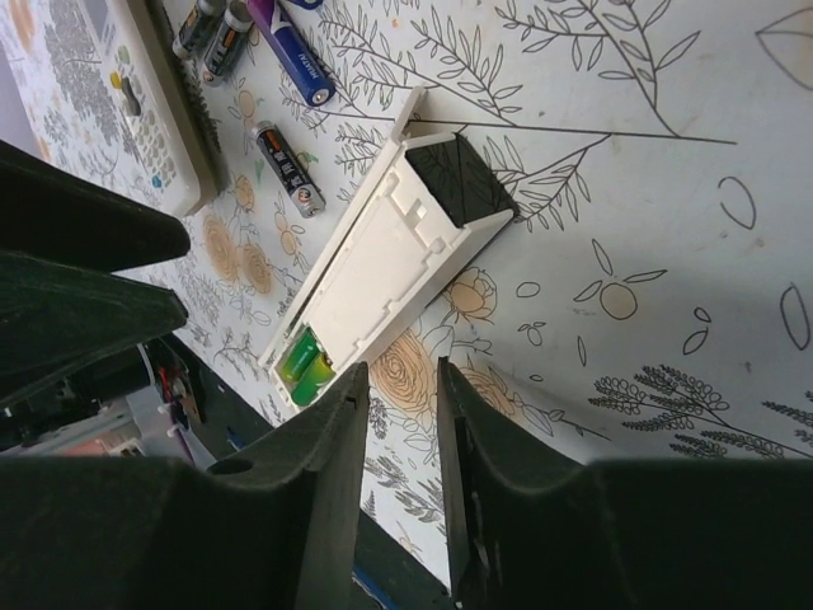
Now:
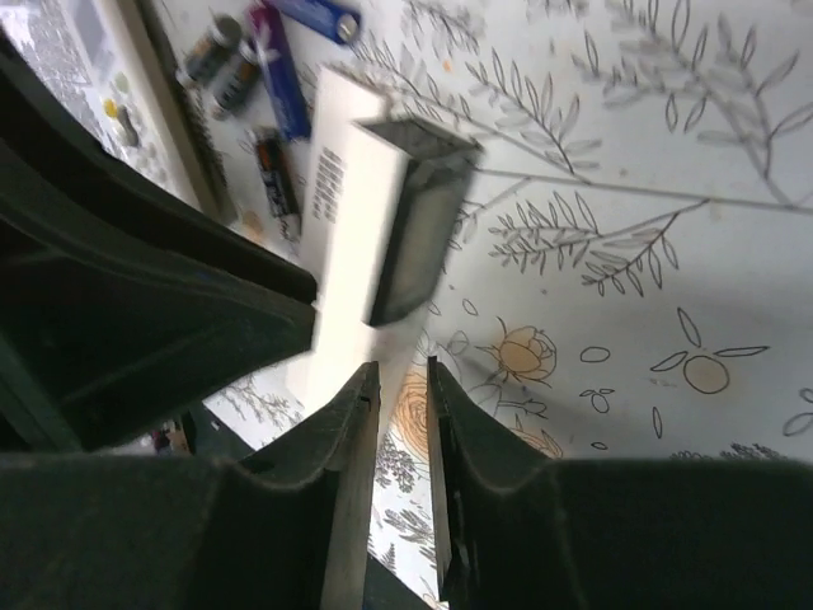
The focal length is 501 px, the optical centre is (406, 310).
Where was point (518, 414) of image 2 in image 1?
[469, 353]
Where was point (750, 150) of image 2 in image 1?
[640, 85]
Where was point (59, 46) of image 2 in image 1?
[76, 27]
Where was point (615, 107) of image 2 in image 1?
[532, 52]
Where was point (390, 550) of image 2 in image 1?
[371, 498]
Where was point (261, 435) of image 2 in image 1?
[257, 393]
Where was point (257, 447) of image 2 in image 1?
[255, 406]
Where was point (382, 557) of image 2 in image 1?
[365, 505]
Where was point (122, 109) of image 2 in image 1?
[125, 80]
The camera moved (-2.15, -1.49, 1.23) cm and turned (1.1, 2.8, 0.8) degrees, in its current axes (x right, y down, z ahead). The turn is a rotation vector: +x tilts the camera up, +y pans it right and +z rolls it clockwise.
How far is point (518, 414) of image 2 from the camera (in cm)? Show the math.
Match in image 1: (469, 353)
Lens distortion: small
Corrected for the turn = (469, 353) rotated by (-1.1, -2.8, -0.8) degrees = (445, 362)
Disparity in x = 445 − 518 = -73 px
Pixels from centre = 445 − 406 = 39 px
Depth = (focal length × move right − pixels from centre × move ahead) ÷ disparity = (501 × (-2.15) − 39 × 1.23) ÷ (-73) = (-1077.15 − 47.97) ÷ (-73) = -1125.12 ÷ (-73) = 15.4 cm
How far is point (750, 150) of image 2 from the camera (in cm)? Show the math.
Match in image 1: (640, 85)
Lens distortion: small
Corrected for the turn = (640, 85) rotated by (-1.1, -2.8, -0.8) degrees = (606, 98)
Disparity in x = 606 − 750 = -144 px
Pixels from centre = 606 − 406 = 200 px
Depth = (focal length × move right − pixels from centre × move ahead) ÷ disparity = (501 × (-2.15) − 200 × 1.23) ÷ (-144) = (-1077.15 − 246) ÷ (-144) = -1323.15 ÷ (-144) = 9.2 cm
